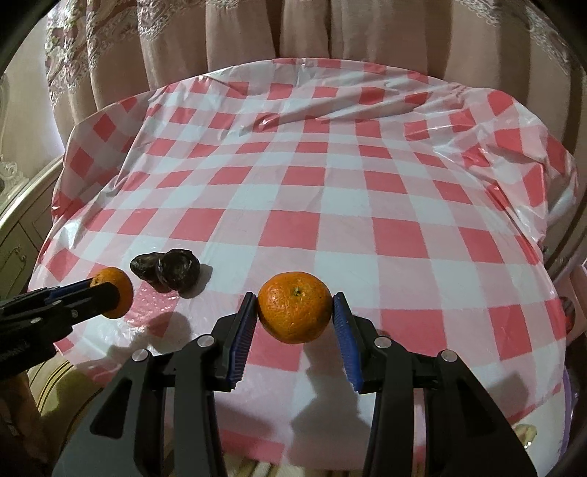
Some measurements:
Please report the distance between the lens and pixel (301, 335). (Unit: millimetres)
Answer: about 105 mm
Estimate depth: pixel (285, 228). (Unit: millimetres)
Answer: about 230 mm
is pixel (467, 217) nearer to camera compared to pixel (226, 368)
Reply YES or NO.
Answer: NO
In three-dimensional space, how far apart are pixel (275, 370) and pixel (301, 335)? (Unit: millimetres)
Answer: about 52 mm
